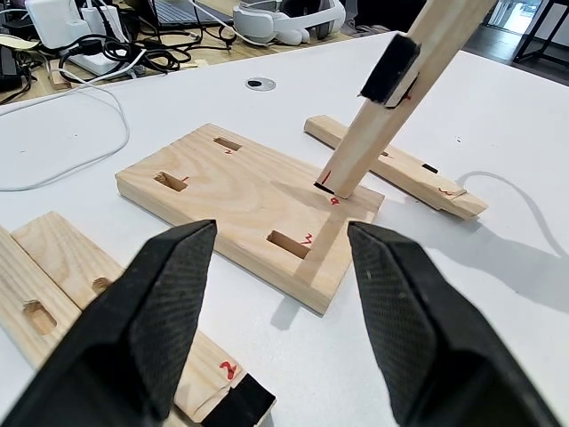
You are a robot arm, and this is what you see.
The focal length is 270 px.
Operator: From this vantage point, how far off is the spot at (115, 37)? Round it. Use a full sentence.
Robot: From where the picture was taken, the spot at (115, 37) is about 0.48 m away.
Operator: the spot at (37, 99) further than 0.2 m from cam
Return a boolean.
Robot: True
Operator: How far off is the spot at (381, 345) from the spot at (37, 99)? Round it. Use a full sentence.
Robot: distance from the spot at (37, 99) to the spot at (381, 345) is roughly 0.51 m
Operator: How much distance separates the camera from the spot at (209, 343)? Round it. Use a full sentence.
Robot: The estimated depth of the spot at (209, 343) from the camera is 0.16 m.
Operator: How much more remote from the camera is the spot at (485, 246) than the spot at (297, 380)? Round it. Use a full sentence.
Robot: The camera's distance to the spot at (485, 246) is greater than its distance to the spot at (297, 380) by 0.09 m.
